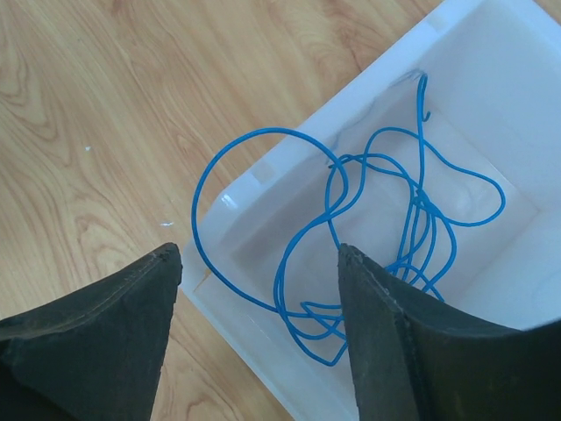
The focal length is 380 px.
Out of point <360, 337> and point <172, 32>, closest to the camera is point <360, 337>.
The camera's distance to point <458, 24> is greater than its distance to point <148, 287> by 0.036 meters.
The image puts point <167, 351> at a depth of 0.196 meters.
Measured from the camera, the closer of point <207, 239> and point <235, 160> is point <207, 239>.
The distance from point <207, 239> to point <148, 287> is 0.036 meters.
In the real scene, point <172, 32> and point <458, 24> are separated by 0.160 meters, point to point.
